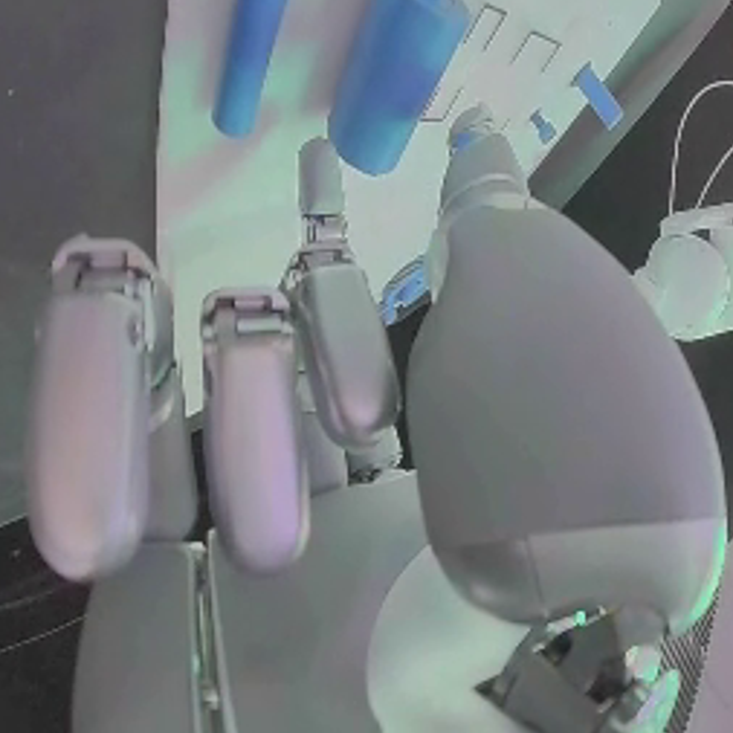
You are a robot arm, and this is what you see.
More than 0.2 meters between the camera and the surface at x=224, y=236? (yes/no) no
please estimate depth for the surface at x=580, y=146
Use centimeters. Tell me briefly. In camera coordinates, the surface at x=580, y=146 has a depth of 43.5 centimeters.
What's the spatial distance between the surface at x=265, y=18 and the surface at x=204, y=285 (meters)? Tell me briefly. A string stretched from the surface at x=265, y=18 to the surface at x=204, y=285 would measure 0.131 meters.
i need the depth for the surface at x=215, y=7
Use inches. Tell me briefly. The camera is separated from the surface at x=215, y=7 by 3.4 inches.
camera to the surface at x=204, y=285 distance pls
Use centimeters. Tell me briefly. In camera coordinates, the surface at x=204, y=285 has a depth of 19.3 centimeters.
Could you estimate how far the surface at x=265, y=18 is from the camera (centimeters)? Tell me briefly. The depth of the surface at x=265, y=18 is 8.1 centimeters.
